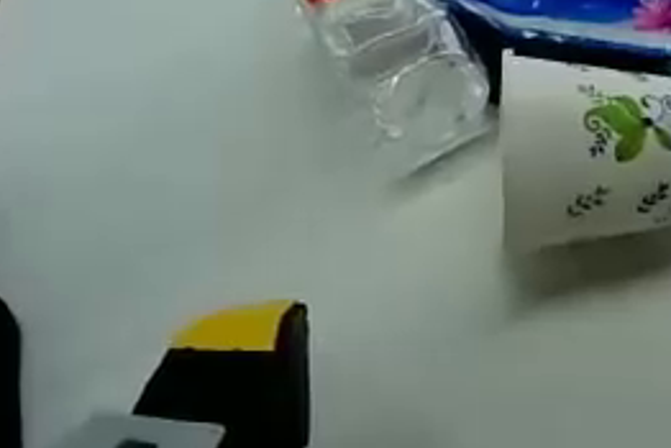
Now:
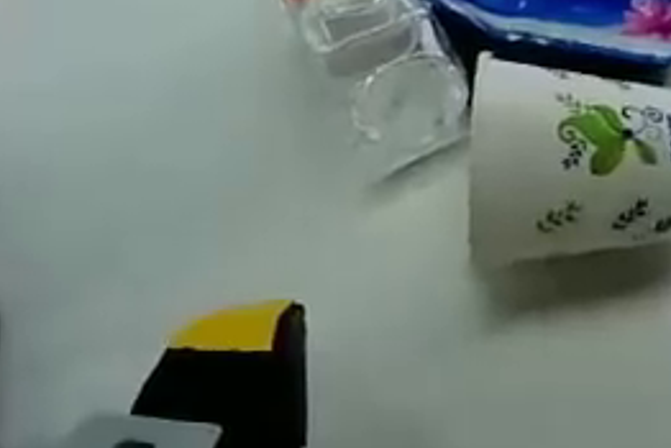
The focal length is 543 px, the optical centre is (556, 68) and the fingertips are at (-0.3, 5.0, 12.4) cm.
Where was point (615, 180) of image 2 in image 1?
[639, 166]
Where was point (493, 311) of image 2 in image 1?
[517, 297]
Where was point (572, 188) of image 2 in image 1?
[599, 173]
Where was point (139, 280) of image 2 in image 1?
[154, 287]
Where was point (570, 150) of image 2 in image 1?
[595, 139]
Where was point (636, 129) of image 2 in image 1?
[655, 117]
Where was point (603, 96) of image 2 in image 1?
[623, 87]
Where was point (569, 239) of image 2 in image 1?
[596, 223]
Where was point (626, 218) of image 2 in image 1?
[649, 202]
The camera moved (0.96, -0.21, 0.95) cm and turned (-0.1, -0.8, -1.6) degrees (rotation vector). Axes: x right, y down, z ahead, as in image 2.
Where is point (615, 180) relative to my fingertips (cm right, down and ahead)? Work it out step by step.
Match in image 1: (639, 166)
Lens distortion: small
Without the rotation = (639, 166) rotated by (0.1, 0.8, 1.6) degrees = (644, 168)
Disparity in x = 644 - 615 = 29 px
Pixels from centre = 644 - 556 = 88 px
Depth = (focal length × move right - pixels from centre × move ahead) / disparity = (543 × 0.96 - 88 × 0.95) / 29 = (521.28 - 83.6) / 29 = 437.68 / 29 = 15.1 cm
Right of the camera = (x - centre x) × depth / focal length = (615 - 556) × 15.1 / 543 = 1.6 cm
Down from the camera = (y - centre y) × depth / focal length = (180 - 68) × 15.1 / 543 = 3.1 cm
Offset = (right, down, depth) - fingertips = (1.6, 3.1, 15.1) - (-0.3, 5.0, 12.4) = (1.9, -1.9, 2.7) cm
Is that point where the fingertips would close? no
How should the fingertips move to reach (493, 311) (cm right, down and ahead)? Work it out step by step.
Match in image 1: (517, 297)
Lens distortion: too large to triangulate
Depth by eye ≈ 17.8 cm
Right of the camera ≈ -2.3 cm
Down from the camera ≈ 8.6 cm
Offset = (right, down, depth) - fingertips = (-2.3, 8.6, 17.8) - (-0.3, 5.0, 12.4) = (-2.0, 3.6, 5.4) cm
Is that point where the fingertips would close? no
